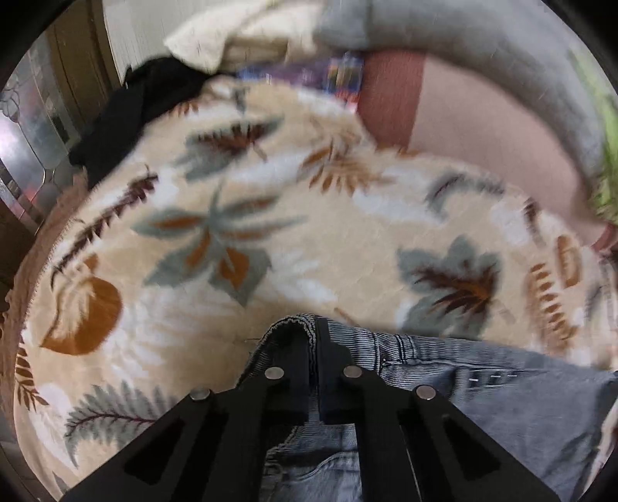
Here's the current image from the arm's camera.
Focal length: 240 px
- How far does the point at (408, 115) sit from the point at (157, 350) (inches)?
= 17.5
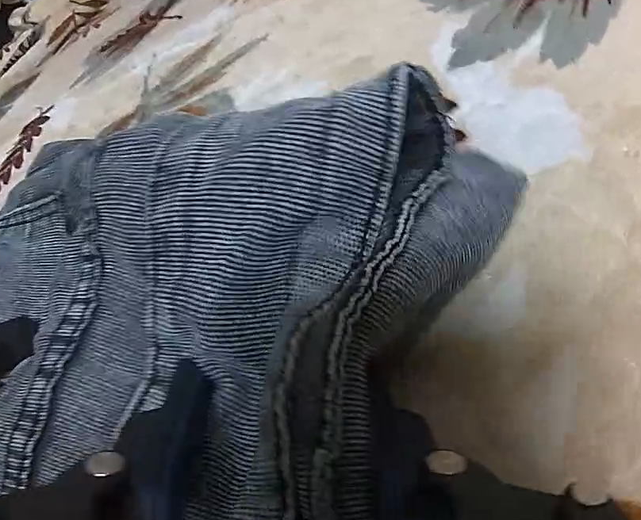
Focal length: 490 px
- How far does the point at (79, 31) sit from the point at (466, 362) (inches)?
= 25.9
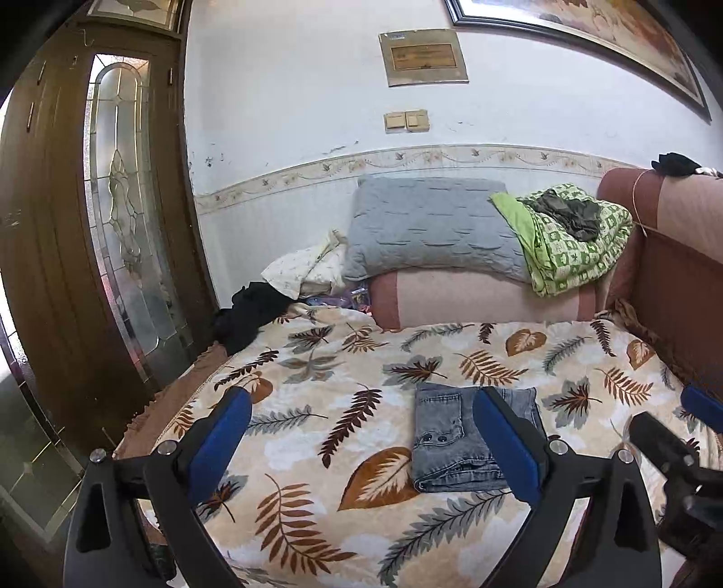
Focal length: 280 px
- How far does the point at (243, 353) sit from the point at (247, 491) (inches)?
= 19.8
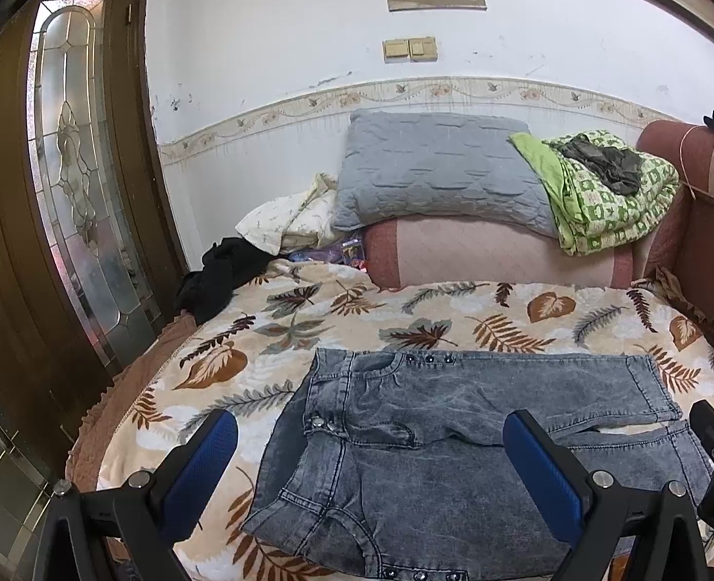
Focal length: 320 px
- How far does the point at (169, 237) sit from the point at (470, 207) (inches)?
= 46.7
